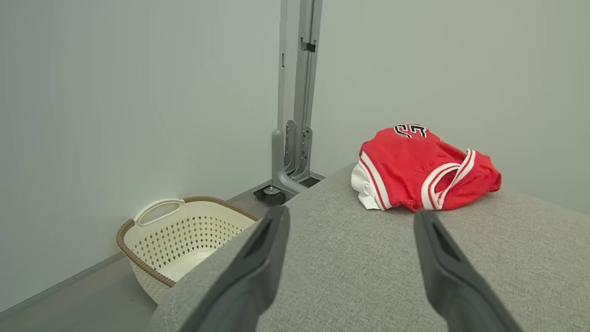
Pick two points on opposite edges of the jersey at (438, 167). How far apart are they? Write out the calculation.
True size ≈ 19.3 cm
Opposite edges: (354, 167), (494, 167)
Apparent size = 494 - 354 = 140 px
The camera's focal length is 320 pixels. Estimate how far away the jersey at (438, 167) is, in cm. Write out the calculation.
Depth = focal length * true size / apparent size = 320 * 19.3 / 140 = 44.1 cm
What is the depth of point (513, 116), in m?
0.675
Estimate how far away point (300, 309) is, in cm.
24.6
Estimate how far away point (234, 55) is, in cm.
67.0
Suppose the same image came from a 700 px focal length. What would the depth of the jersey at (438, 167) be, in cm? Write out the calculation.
Depth = focal length * true size / apparent size = 700 * 19.3 / 140 = 96.5 cm
